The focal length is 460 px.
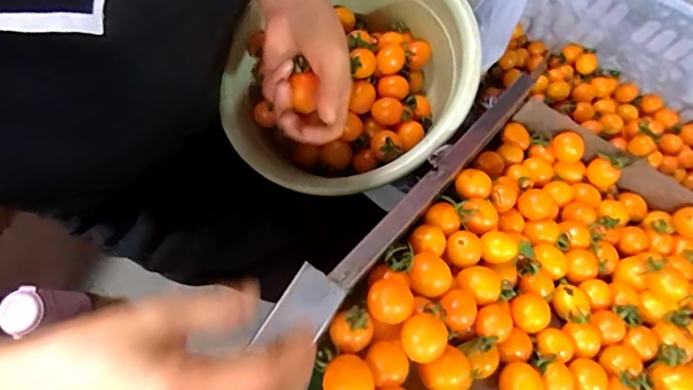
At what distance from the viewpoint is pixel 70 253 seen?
0.86 metres

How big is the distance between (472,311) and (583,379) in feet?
0.36

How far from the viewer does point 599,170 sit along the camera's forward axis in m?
0.49

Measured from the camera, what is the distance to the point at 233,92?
1.580ft

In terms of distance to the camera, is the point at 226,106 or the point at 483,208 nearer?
the point at 483,208

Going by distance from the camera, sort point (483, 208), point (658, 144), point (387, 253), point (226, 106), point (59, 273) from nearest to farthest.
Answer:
point (387, 253) < point (483, 208) < point (226, 106) < point (658, 144) < point (59, 273)

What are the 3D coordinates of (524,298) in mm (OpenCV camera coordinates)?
(147, 86, 394)

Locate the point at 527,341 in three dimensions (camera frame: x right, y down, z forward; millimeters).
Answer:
(145, 118, 382)

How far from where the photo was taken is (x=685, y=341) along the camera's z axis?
0.41 meters

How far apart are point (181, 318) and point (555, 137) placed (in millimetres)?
425

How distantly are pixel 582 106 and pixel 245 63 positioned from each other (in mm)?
532

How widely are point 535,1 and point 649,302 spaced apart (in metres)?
0.52

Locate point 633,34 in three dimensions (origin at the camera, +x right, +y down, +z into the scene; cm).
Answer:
(41.7, -23.6, 70.2)

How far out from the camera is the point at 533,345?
38.5cm

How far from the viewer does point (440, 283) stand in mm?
357

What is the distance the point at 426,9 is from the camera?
490 mm

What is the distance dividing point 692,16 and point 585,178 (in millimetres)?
332

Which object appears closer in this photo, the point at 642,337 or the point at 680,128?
the point at 642,337

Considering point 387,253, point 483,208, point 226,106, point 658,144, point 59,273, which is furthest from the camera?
point 59,273

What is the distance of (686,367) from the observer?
1.315ft

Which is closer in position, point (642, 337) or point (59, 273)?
point (642, 337)

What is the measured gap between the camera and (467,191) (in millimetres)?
423

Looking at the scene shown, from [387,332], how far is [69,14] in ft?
0.90
